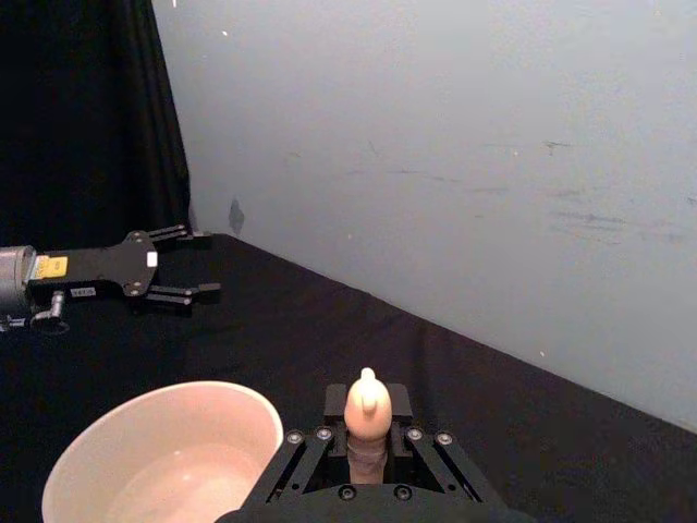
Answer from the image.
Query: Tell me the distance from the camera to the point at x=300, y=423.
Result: 0.383 meters.
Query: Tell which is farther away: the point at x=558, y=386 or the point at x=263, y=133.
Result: The point at x=263, y=133.
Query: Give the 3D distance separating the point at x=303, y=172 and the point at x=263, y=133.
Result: 0.116 meters.
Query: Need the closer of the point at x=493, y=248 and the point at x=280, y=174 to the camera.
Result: The point at x=493, y=248.
